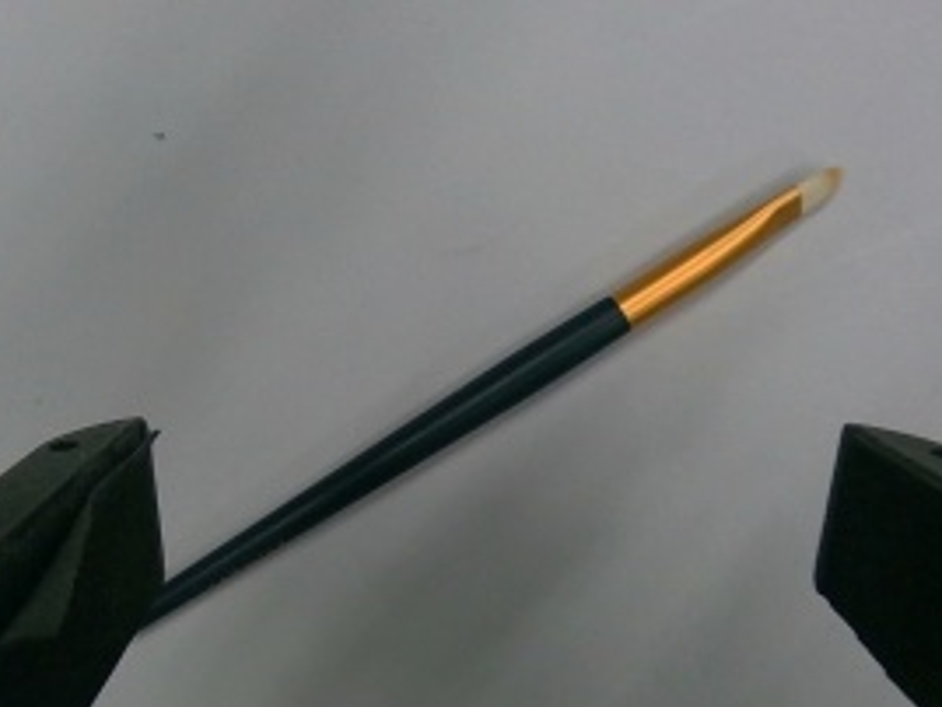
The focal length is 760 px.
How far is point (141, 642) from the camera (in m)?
0.144
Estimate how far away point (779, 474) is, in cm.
13.8
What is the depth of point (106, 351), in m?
0.140
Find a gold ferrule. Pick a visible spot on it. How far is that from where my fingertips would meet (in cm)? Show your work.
Where the fingertips would meet: pixel (482, 472), depth ≈ 11.4 cm
Gold ferrule: pixel (733, 239), depth ≈ 13.1 cm
Forward = object depth − fingertip depth = 13.1 − 11.4 = 1.7 cm
Right of the fingertips ≈ 4.5 cm
Down from the fingertips ≈ -3.9 cm
Distance = √(forward² + right² + down²) = √(1.7² + 4.5² + (-3.9)²) = 6.2 cm
